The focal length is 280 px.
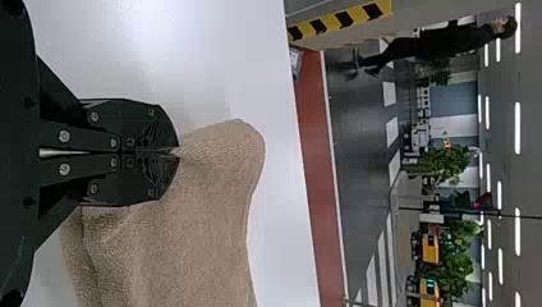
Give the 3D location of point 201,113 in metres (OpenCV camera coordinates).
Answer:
(-0.077, -0.043, 0.306)

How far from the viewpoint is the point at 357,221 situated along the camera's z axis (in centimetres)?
392.0

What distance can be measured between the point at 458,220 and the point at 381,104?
7742 mm

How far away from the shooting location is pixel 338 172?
3300 millimetres

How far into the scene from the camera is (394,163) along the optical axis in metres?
7.028

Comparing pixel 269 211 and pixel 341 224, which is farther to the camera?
pixel 341 224

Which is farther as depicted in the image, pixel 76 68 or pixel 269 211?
pixel 269 211

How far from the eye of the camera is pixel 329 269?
295.1cm

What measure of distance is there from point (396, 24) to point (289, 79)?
6.859ft

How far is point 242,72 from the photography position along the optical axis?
37.1 cm

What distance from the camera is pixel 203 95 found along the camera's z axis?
12.17 inches

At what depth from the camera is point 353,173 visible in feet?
12.667

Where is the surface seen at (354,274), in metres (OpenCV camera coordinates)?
(1.126, 1.646, 3.714)

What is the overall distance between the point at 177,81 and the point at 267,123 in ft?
0.565

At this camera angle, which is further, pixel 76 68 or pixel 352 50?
pixel 352 50

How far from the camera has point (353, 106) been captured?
13.144 feet

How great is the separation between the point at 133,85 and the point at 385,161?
6324 millimetres

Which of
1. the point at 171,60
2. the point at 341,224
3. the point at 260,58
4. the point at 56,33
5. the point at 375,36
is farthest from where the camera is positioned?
the point at 341,224

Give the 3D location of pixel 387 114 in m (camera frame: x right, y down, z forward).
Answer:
(2.782, -0.903, 6.577)

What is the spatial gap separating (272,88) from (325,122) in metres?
2.666

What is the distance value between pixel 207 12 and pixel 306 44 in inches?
86.88

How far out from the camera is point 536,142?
563.7cm

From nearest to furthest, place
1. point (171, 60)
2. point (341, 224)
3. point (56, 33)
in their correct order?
point (56, 33)
point (171, 60)
point (341, 224)
